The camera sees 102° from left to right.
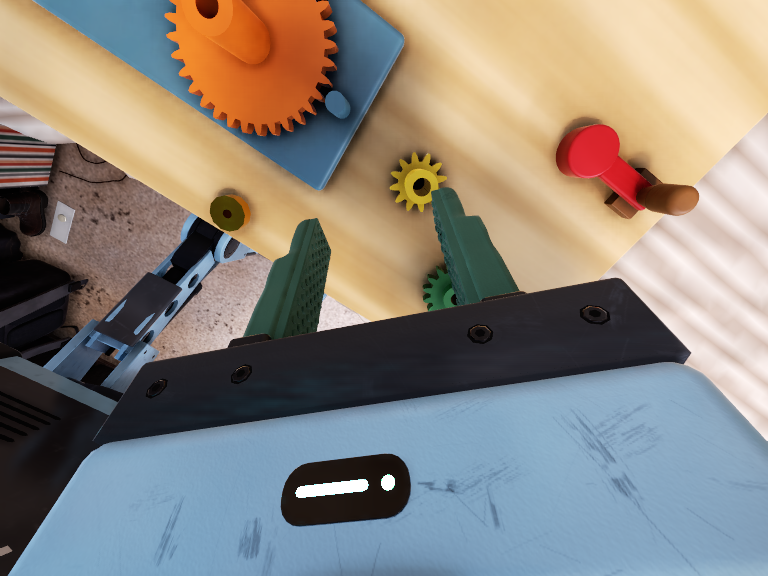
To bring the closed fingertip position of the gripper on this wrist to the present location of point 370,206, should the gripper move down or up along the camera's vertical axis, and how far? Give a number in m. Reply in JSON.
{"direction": "up", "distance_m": 0.032}

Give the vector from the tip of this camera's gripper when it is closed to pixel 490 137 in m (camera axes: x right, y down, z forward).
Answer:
(0.078, -0.075, 0.071)

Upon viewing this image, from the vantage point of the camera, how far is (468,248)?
101 millimetres

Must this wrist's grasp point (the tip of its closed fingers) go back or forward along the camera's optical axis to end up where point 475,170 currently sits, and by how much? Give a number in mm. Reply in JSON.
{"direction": "forward", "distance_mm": 79}

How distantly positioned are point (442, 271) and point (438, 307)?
0.103 feet

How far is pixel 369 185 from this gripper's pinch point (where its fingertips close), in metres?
0.10

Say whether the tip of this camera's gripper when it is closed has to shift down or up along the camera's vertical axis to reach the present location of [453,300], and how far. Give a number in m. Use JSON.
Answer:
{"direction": "down", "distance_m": 0.042}

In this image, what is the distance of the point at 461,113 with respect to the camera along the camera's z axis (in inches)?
8.49

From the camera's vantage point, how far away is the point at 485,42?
200 millimetres

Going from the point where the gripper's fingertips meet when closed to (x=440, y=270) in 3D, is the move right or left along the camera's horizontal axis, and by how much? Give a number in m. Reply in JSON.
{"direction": "right", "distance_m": 0.048}

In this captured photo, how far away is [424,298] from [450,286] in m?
0.03

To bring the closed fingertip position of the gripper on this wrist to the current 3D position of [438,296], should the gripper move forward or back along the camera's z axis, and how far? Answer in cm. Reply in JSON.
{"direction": "forward", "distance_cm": 10.7}

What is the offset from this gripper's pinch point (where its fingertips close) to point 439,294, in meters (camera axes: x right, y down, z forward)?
(0.049, 0.037, 0.106)

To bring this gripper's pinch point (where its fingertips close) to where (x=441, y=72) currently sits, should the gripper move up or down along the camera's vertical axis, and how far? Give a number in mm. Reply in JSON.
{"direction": "up", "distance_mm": 112}

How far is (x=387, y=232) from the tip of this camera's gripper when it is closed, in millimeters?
100

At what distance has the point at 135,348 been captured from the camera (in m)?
0.52

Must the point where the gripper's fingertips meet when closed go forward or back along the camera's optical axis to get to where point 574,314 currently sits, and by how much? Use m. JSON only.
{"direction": "back", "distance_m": 0.091}

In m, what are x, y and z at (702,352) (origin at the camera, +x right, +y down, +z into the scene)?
(0.301, 0.061, 0.293)

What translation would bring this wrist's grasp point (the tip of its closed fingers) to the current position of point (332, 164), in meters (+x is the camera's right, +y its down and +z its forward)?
(-0.034, -0.056, 0.072)

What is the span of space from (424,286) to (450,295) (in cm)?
2.4
